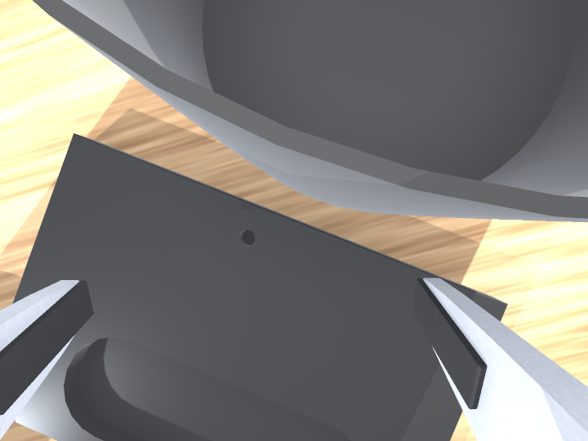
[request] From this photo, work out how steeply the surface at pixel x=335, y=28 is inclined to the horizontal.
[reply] 0°.
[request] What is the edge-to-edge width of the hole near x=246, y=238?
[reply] 0.006 metres.
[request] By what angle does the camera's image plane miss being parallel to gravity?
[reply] 86°.
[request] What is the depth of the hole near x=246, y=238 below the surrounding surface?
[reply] 0.006 metres.
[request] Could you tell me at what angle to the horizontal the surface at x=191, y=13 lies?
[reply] 88°.
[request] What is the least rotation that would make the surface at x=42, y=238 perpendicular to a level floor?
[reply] 90°.
